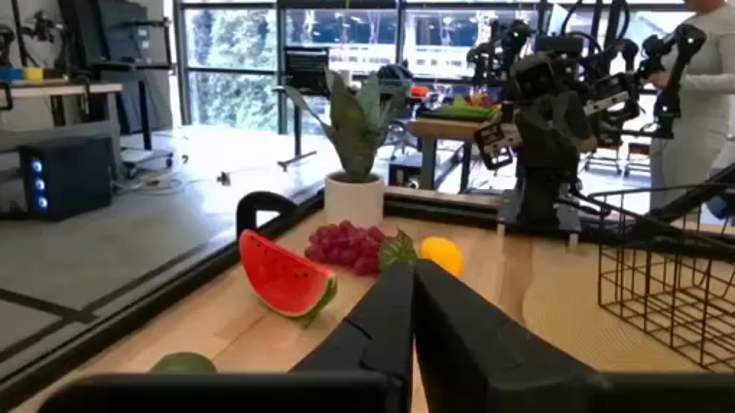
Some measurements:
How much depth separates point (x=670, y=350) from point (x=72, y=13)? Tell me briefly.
Relative to the camera, point (x=72, y=13) is deeper than point (x=670, y=350) by 3.59 m.

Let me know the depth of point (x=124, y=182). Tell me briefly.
Measured from the camera, point (x=124, y=182) is 4.08 m away.

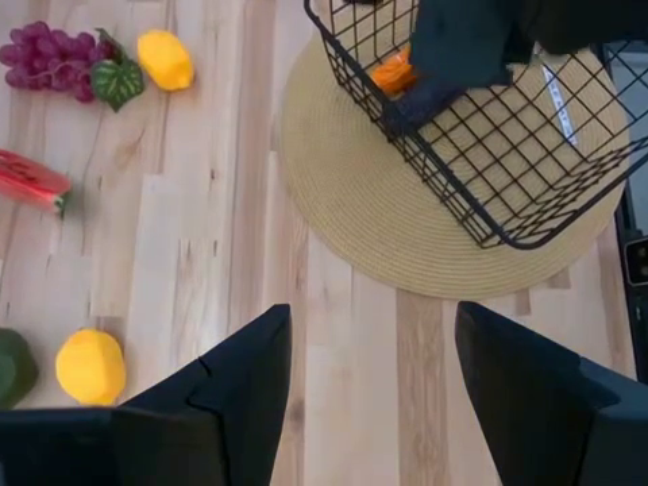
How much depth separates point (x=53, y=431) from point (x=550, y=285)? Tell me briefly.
Relative to the camera, point (x=550, y=285) is deeper than point (x=53, y=431) by 0.40 m.

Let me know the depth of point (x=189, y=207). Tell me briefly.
Measured from the camera, point (x=189, y=207) is 0.46 m away.

